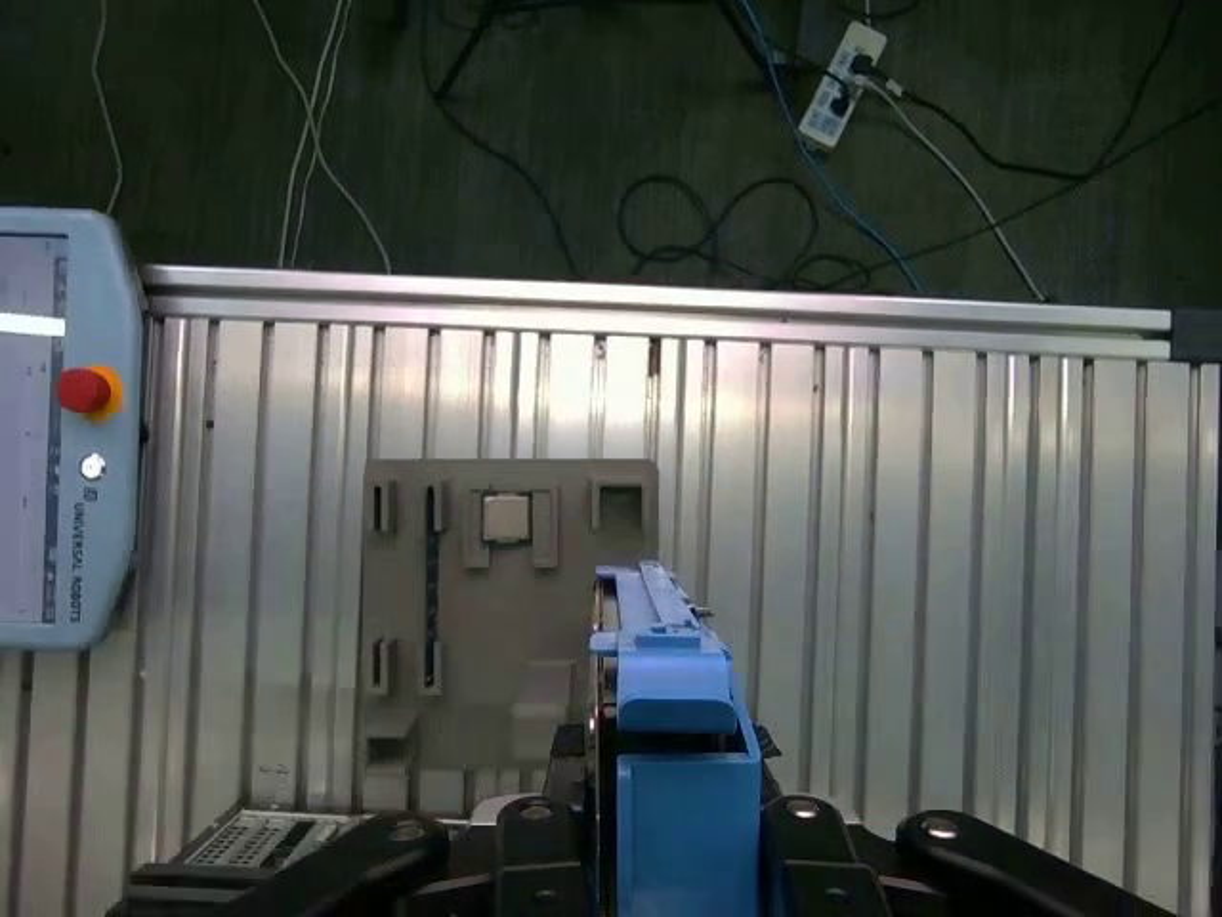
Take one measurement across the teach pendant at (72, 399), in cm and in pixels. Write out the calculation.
Real size ≈ 29.6 cm
Endpoints: (72, 209), (72, 648)
Apparent size = 648 - 209 = 439 px
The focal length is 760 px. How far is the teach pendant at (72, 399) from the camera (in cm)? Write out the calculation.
Distance = focal length * real size / apparent size = 760 * 29.6 / 439 = 51.2 cm
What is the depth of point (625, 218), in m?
1.402
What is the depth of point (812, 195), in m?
1.408
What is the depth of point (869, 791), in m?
0.545
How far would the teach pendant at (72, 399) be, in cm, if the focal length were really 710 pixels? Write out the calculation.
Distance = focal length * real size / apparent size = 710 * 29.6 / 439 = 47.9 cm
